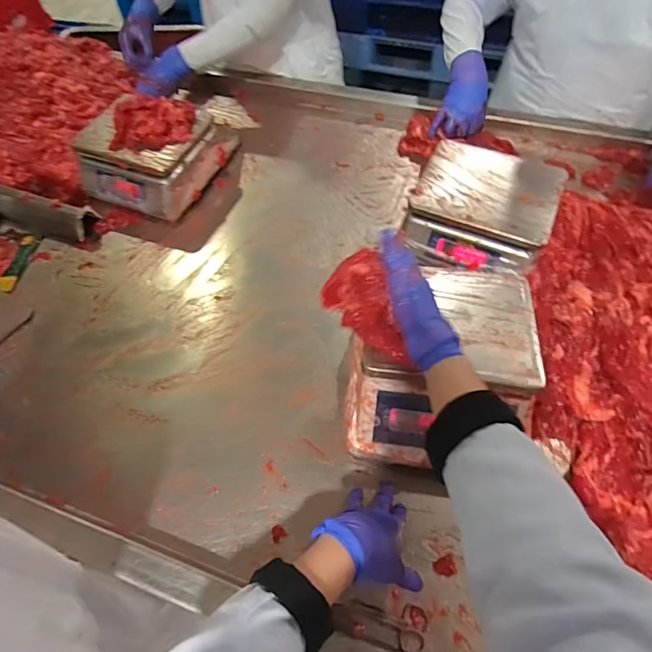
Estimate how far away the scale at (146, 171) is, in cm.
91.8
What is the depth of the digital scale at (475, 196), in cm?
77.6
